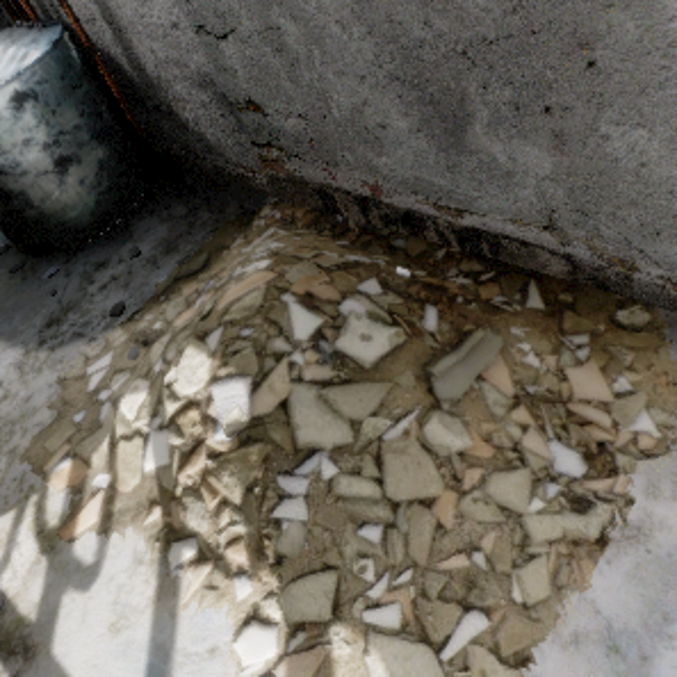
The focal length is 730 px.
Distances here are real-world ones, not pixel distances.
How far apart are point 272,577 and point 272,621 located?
0.80 ft

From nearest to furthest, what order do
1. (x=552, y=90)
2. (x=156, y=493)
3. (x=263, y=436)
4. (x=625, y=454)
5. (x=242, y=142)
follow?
(x=552, y=90)
(x=625, y=454)
(x=263, y=436)
(x=156, y=493)
(x=242, y=142)

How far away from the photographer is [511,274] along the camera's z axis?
6119 mm

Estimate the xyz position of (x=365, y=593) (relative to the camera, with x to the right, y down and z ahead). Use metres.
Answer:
(0.15, 1.47, 4.75)

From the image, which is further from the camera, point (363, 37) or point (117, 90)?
point (117, 90)

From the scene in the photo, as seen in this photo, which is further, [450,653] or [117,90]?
[117,90]

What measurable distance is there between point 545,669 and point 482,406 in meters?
1.57

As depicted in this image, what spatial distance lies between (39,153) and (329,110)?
364cm

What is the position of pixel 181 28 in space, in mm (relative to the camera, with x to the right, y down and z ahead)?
(-1506, -2966, 6504)

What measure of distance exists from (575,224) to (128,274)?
481 cm

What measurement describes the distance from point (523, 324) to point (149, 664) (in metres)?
3.42

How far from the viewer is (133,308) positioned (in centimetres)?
753

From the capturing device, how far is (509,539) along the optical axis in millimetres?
4813

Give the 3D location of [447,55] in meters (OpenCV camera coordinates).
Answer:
(0.75, -1.94, 4.75)

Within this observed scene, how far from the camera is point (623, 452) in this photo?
4904 mm

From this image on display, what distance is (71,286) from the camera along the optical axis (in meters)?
8.15

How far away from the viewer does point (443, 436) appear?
204 inches

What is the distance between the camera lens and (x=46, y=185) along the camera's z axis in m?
7.99

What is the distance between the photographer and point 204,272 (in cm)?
749

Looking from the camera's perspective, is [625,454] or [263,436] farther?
[263,436]

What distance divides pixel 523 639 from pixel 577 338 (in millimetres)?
2098

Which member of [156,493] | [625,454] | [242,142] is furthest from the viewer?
[242,142]

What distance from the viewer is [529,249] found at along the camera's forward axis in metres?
5.88
